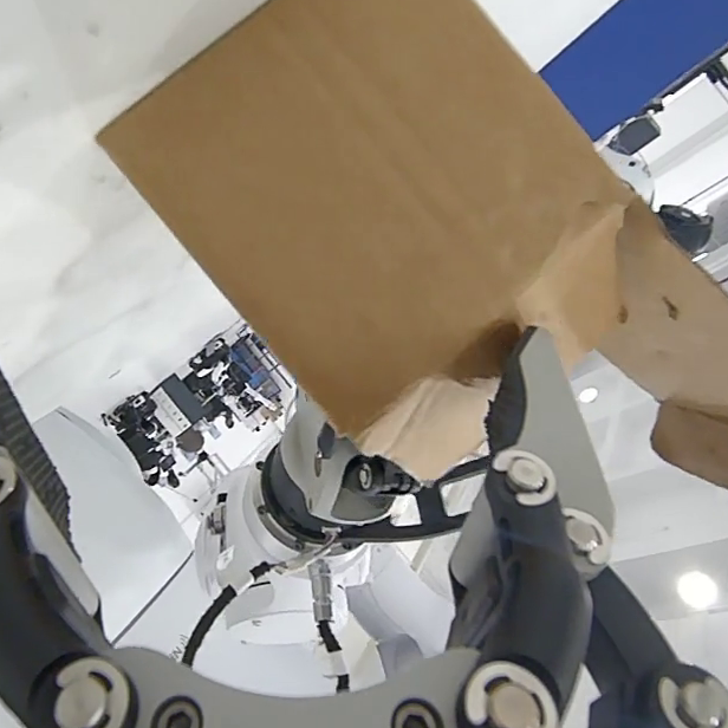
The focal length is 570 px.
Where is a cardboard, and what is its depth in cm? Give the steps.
Location: (365, 168)
Opposite edges: (353, 436), (629, 190)
Size in pixels = sqrt((629 - 353)**2 + (436 - 190)**2) = 370 px
Physical size ~ 8.0 cm
Distance = focal length * physical size / size in pixels = 570 * 8.0 / 370 = 12.3 cm
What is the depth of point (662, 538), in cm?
554.1
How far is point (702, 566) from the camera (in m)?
5.141
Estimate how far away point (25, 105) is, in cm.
8.9
